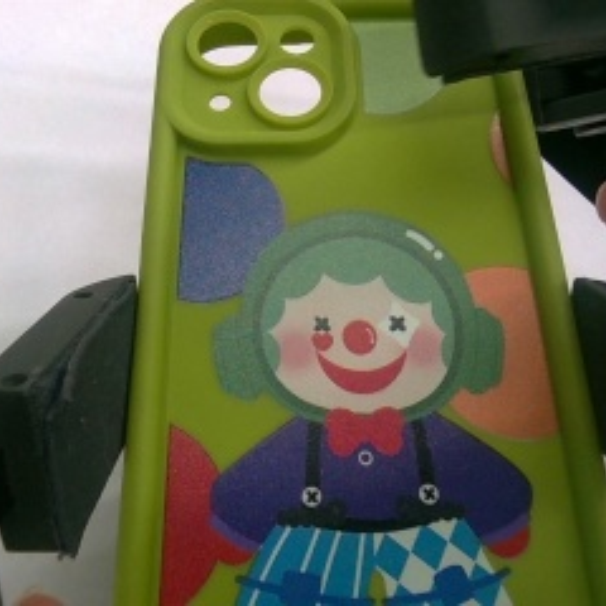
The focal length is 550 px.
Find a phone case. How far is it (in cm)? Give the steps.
Pixel: (364, 465)
Endpoints: (142, 302), (566, 302)
Size in pixels = 566 − 142 = 424 px
Real size ≈ 6.4 cm
Distance from the camera = focal length × real size ÷ size in pixels = 550 × 6.4 ÷ 424 = 8.3 cm
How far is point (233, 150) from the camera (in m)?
0.090
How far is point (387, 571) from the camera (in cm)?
7.1
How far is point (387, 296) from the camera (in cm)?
8.2
